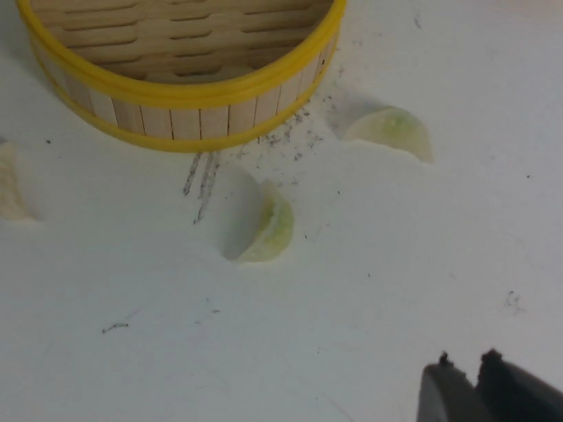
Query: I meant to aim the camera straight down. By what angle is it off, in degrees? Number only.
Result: 25
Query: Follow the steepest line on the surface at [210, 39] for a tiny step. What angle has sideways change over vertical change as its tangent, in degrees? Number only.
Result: 88
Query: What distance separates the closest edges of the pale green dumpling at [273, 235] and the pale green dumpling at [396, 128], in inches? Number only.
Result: 2.5
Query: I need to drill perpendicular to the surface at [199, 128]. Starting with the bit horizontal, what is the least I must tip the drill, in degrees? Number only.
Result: 1
